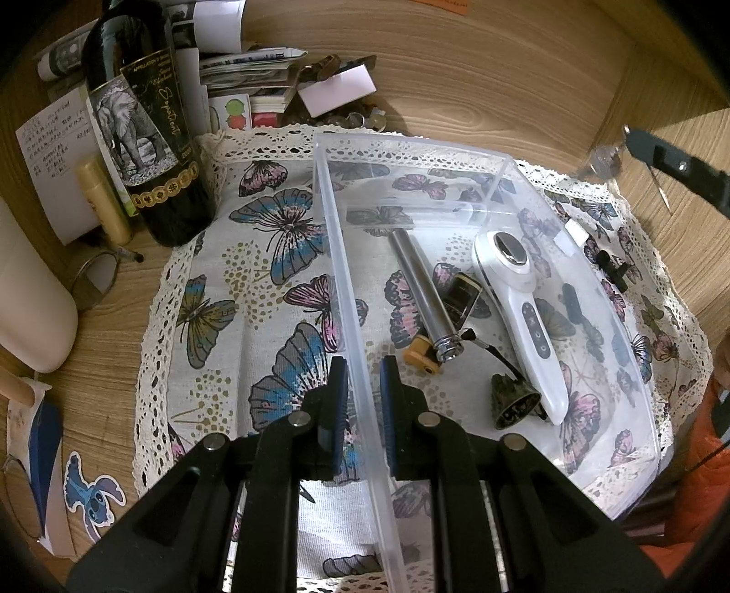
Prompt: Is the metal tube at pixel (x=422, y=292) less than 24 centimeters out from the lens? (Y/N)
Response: Y

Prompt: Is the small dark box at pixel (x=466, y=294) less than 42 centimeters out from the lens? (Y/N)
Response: Y

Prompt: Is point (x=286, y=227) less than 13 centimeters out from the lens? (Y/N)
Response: N

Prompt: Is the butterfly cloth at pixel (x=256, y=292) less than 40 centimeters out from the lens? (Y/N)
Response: Y

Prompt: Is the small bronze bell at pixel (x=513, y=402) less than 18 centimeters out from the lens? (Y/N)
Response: Y

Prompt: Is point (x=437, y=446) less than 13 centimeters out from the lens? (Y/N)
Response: Y

